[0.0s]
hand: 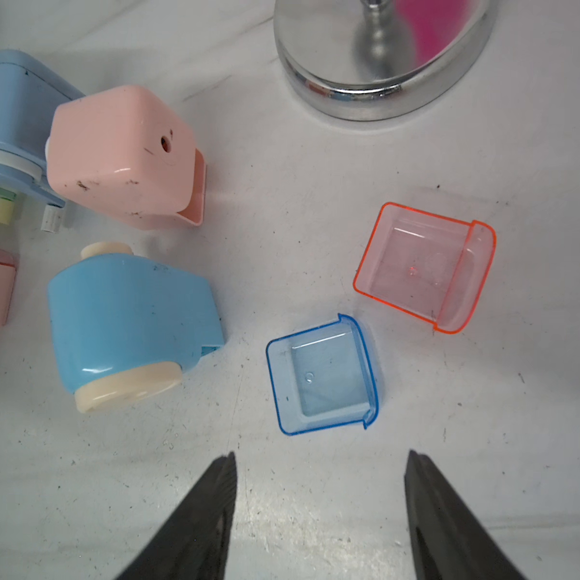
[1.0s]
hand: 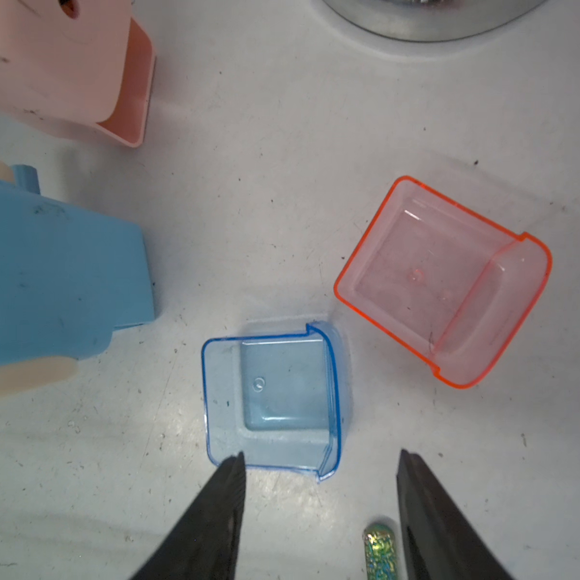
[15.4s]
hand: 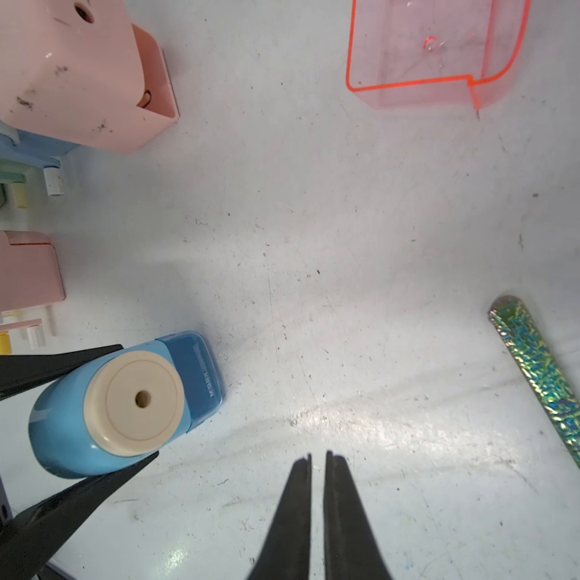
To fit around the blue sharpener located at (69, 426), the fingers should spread 47mm.
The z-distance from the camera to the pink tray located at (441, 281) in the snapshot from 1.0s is 148mm.
